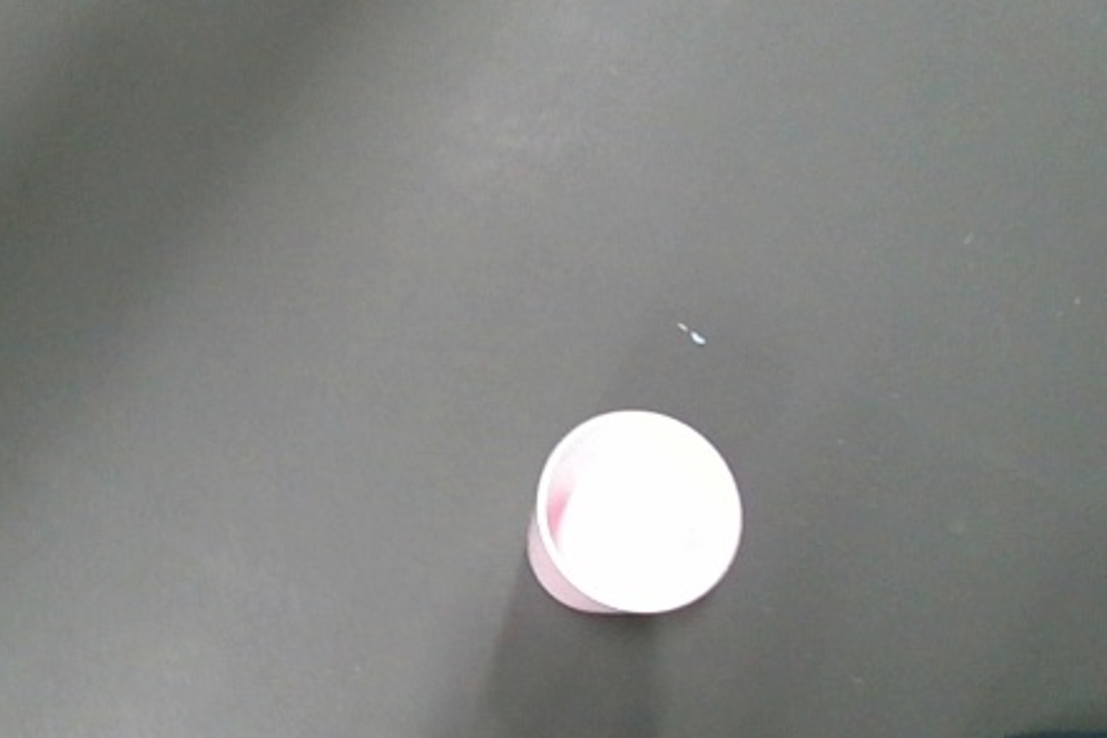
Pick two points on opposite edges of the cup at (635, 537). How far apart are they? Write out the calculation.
Physical span ≈ 7.7 cm
Edges: (635, 410), (635, 613)
Span in the image = 613 - 410 = 203 px
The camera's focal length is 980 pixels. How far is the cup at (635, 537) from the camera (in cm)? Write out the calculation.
Distance from the camera = focal length * physical span / span in the image = 980 * 7.7 / 203 = 37.2 cm
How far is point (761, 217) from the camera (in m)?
0.493
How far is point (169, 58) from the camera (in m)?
0.471
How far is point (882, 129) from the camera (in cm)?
51.6
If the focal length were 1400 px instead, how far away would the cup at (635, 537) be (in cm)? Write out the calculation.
Distance from the camera = focal length * physical span / span in the image = 1400 * 7.7 / 203 = 53.1 cm
